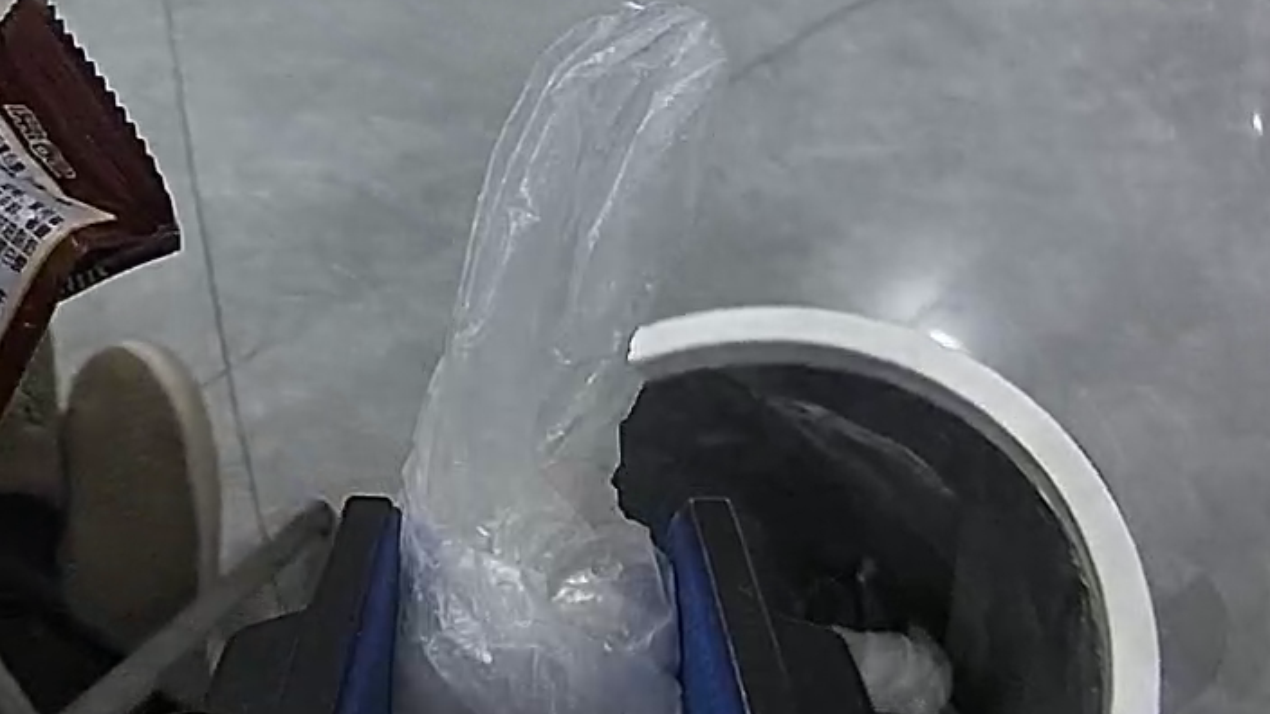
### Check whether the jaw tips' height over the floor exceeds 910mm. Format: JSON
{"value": false}

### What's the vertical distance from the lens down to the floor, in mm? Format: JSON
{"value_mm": 556}

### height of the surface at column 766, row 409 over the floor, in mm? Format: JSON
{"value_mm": 235}

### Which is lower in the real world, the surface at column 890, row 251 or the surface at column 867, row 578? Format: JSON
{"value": "surface at column 890, row 251"}

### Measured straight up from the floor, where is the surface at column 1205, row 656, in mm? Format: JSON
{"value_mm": 0}

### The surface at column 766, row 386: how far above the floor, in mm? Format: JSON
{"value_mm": 245}

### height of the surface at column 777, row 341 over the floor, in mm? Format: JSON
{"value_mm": 263}

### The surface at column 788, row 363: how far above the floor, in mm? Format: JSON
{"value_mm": 255}

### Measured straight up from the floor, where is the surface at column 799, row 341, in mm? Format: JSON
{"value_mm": 263}

